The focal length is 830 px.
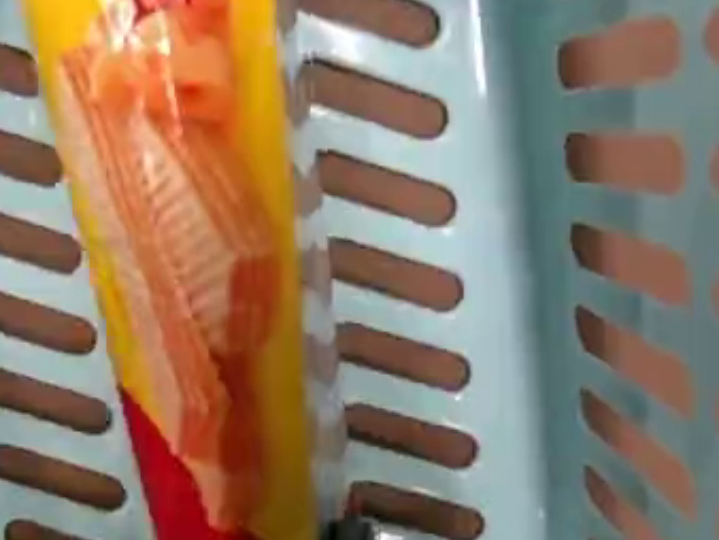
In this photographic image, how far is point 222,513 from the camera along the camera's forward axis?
9.5cm

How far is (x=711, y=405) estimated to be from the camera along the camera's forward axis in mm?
138

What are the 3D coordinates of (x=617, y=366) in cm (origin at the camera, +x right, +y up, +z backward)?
(5.3, -2.0, -17.3)

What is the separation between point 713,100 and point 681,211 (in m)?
0.021

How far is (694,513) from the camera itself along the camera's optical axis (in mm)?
147

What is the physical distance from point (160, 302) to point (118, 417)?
13.9 centimetres

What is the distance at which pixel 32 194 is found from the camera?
0.201 metres

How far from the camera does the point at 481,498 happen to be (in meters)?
0.223

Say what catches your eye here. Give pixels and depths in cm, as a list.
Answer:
- yellow snack box [188, 198]: 8.1 cm

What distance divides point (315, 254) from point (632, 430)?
0.082 meters

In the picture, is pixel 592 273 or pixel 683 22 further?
pixel 592 273

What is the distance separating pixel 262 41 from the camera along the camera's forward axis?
0.081m

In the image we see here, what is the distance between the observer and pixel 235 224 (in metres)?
0.084

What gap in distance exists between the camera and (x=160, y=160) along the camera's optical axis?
0.080 m

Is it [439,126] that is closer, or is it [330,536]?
[330,536]

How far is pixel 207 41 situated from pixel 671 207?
94 mm

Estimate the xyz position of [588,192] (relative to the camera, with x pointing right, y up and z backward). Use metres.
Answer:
(0.048, 0.016, -0.176)

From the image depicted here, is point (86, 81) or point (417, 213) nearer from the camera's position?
point (86, 81)
